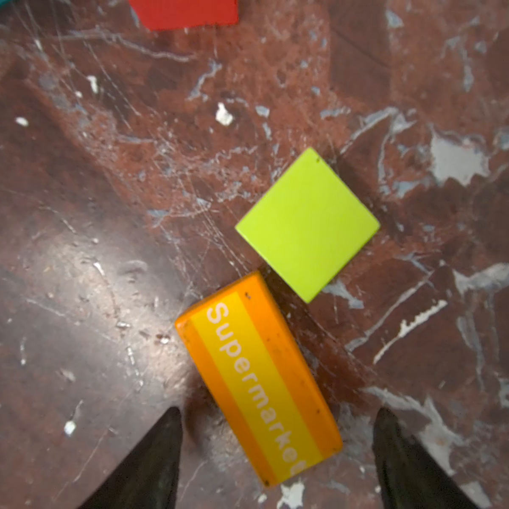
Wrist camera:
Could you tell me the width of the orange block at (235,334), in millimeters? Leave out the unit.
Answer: 29
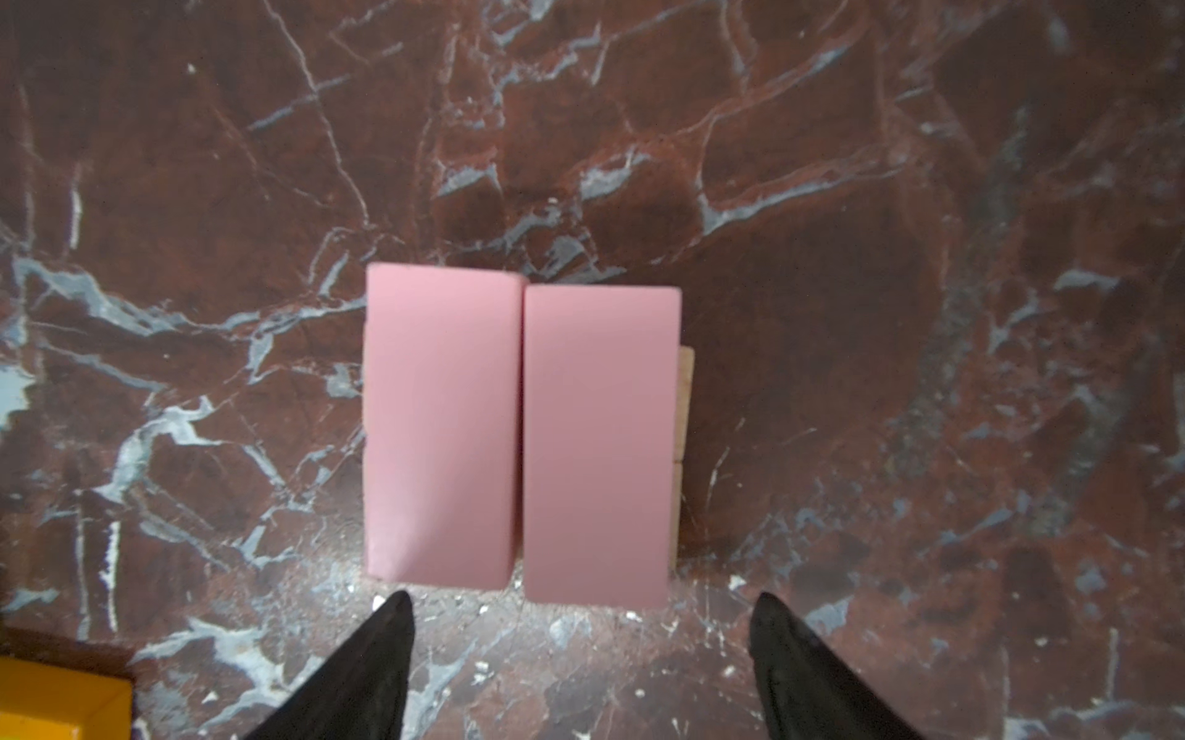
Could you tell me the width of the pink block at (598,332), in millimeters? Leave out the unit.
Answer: 29
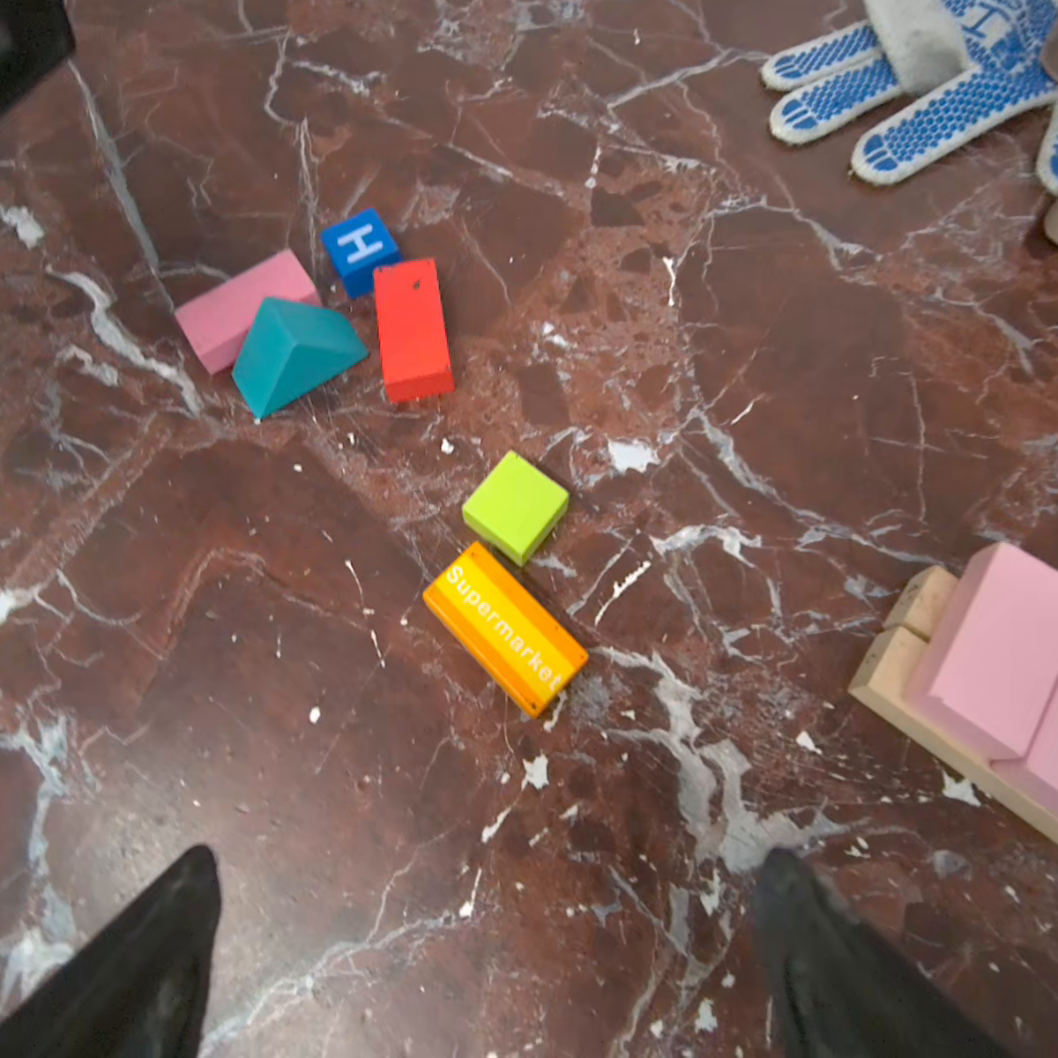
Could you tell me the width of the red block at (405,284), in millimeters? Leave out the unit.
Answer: 29
